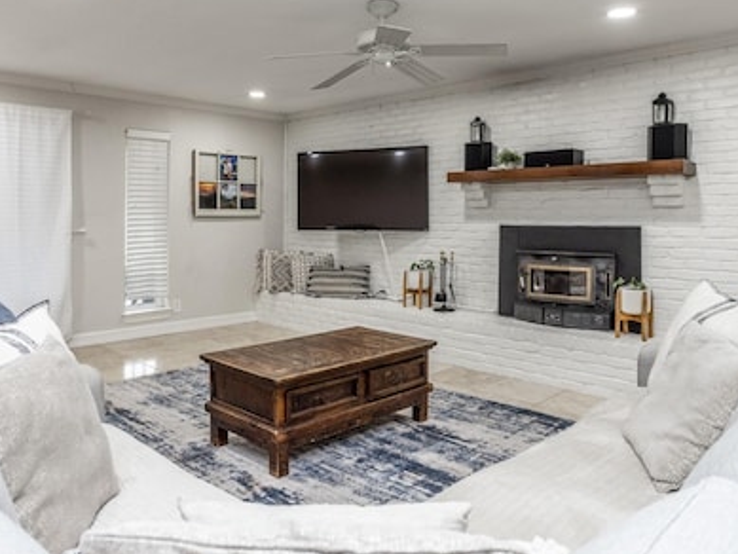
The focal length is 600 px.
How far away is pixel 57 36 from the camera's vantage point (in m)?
3.69

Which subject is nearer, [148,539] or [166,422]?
[148,539]

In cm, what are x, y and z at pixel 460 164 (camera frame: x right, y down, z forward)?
(81, -103, 545)

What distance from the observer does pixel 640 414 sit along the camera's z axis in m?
2.11

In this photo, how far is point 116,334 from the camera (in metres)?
5.64

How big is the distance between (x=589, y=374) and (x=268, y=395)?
2.55 m

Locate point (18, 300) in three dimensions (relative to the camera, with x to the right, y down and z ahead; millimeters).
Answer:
(-2901, 191, 4854)

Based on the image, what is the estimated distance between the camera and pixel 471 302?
5.46 meters

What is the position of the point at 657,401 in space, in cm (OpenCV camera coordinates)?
(92, 39, 205)

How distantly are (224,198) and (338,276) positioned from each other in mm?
1514

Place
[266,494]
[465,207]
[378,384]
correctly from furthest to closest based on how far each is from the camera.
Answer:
[465,207]
[378,384]
[266,494]

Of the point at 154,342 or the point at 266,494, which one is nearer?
the point at 266,494

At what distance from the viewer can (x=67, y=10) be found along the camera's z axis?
3202mm

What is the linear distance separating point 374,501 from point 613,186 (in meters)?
3.11

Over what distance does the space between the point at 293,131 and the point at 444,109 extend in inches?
81.1

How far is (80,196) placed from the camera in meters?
5.28

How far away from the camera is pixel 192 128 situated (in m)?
6.02

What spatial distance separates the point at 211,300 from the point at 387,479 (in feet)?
13.1

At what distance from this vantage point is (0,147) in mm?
4634

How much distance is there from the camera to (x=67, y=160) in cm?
504

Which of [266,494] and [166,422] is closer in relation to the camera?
[266,494]

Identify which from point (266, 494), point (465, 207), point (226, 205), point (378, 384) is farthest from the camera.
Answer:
point (226, 205)

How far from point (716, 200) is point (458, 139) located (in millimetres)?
2113
